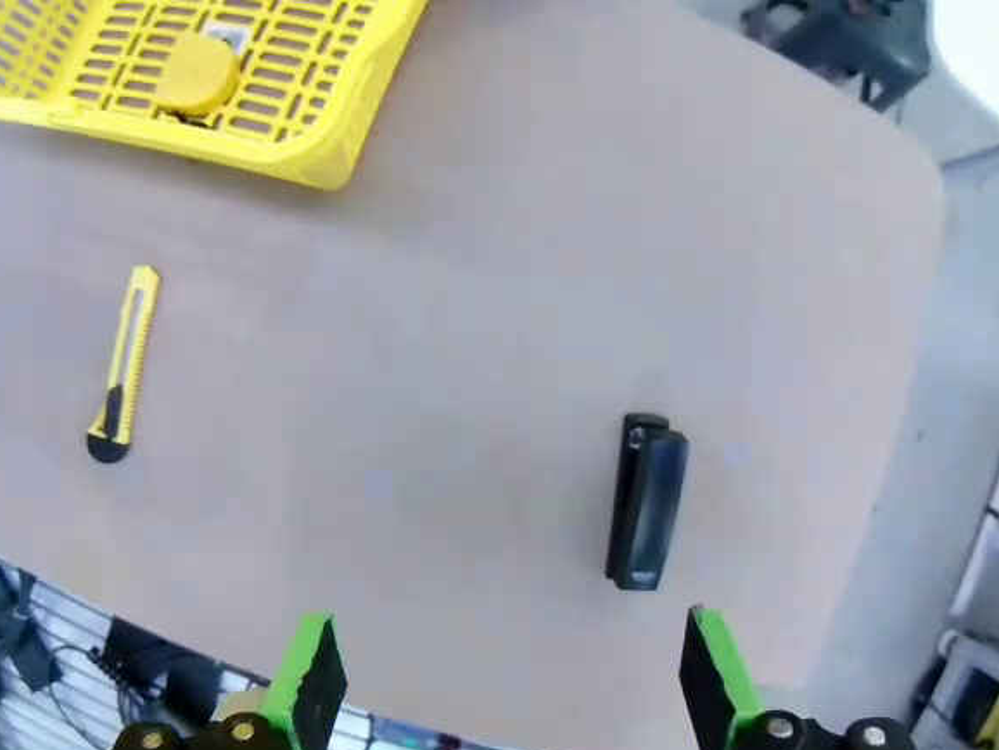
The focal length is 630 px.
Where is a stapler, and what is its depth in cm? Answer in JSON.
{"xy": [645, 502], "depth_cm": 38.7}
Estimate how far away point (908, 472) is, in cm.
143.1
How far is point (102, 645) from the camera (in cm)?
55.9
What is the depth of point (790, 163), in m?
0.42
